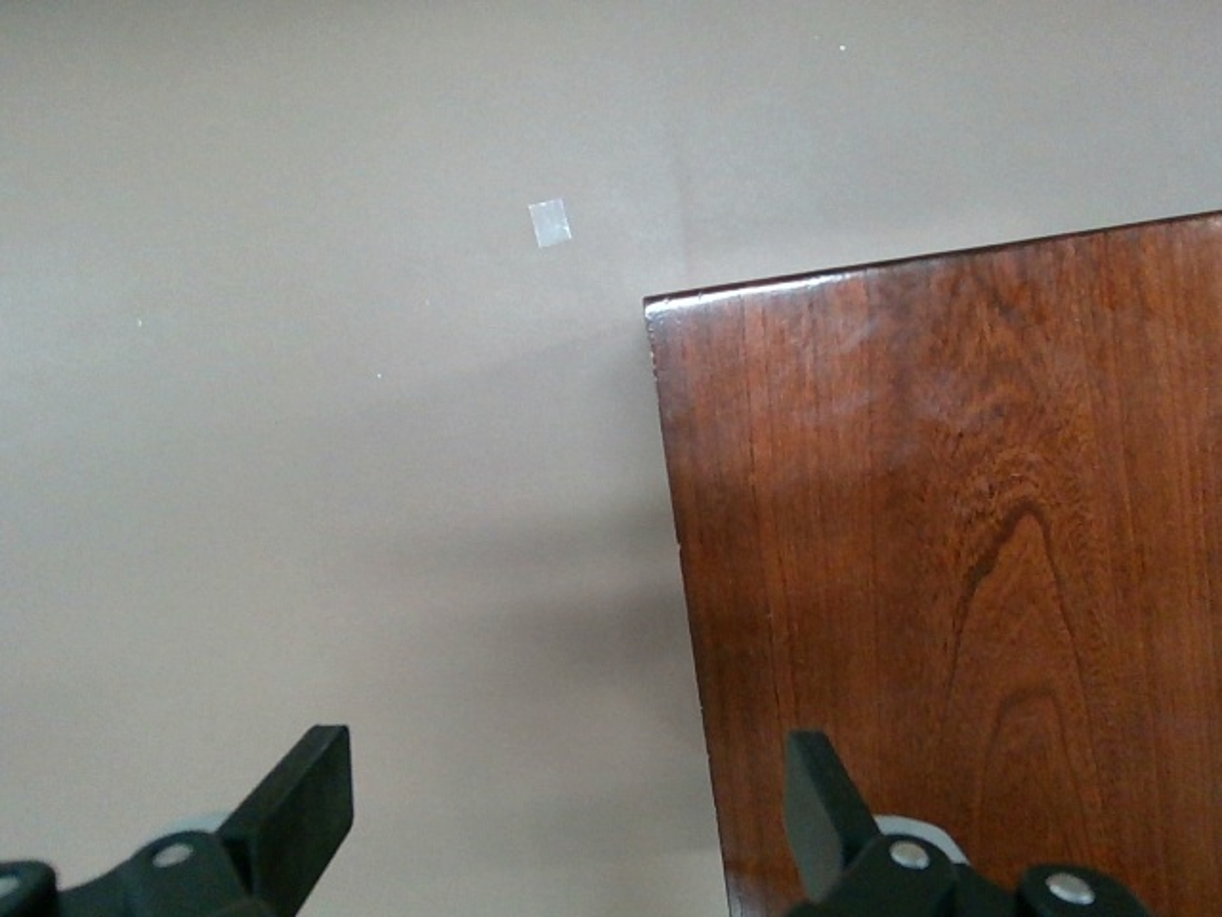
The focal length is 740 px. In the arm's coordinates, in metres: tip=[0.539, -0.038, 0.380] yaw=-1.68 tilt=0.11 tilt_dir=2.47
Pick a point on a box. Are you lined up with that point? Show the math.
Box: pixel (953, 575)
Going straight down, the gripper lands at: (633, 456)
Offset right in the image ≈ 0.153 m
Offset up in the image ≈ -0.022 m
Image right, in the arm's axes = (cos(yaw), sin(yaw)) = (cos(-1.68), sin(-1.68)) = (-0.109, -0.994)
Image up, in the arm's axes = (-sin(yaw), cos(yaw)) = (0.994, -0.109)
Move = offset right × image right + offset up × image up = 0.153 × (-0.109, -0.994) + (-0.022) × (0.994, -0.109) = (-0.039, -0.150) m
Target = tip + move = (0.539, -0.038) + (-0.039, -0.150) = (0.500, -0.188) m
Distance to move = √((-0.039)² + (-0.150)²) = 0.155 m
Lined up (within 0.02 m)? 0.155 ≥ 0.02, so no
